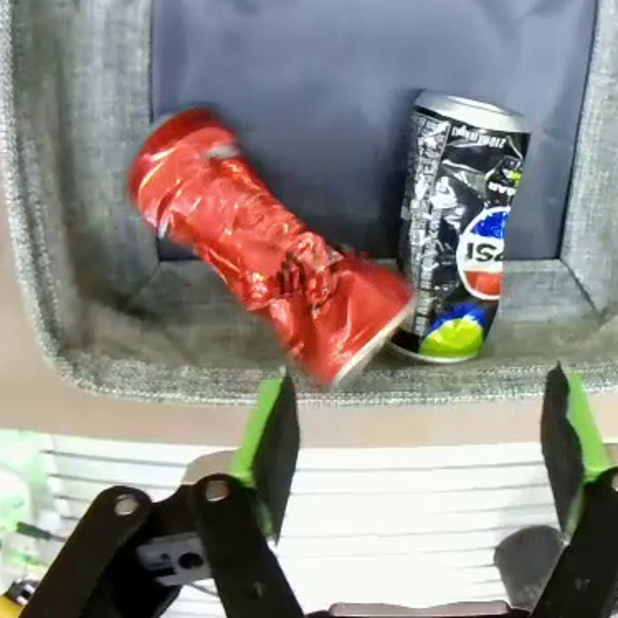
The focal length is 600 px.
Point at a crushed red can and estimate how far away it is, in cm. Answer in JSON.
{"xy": [265, 247], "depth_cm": 24.0}
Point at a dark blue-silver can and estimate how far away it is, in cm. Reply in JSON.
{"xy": [460, 230], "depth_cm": 24.5}
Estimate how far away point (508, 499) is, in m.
0.563
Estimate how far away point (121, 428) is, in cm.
32.1
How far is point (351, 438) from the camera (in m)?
0.339
